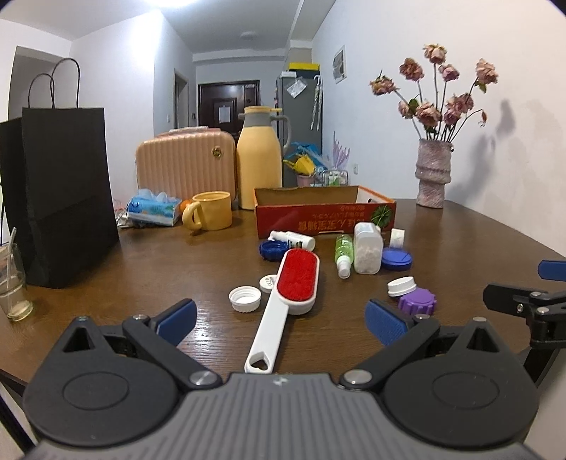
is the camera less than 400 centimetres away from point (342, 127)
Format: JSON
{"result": true}
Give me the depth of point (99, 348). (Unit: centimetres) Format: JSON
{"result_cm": 6.4}
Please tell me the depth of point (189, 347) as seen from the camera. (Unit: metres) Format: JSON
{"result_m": 0.264}
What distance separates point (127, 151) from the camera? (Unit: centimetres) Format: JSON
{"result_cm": 255.9}
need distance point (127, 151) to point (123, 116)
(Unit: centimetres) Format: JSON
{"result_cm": 42.1}
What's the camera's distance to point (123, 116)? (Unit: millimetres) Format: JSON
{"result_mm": 2415}
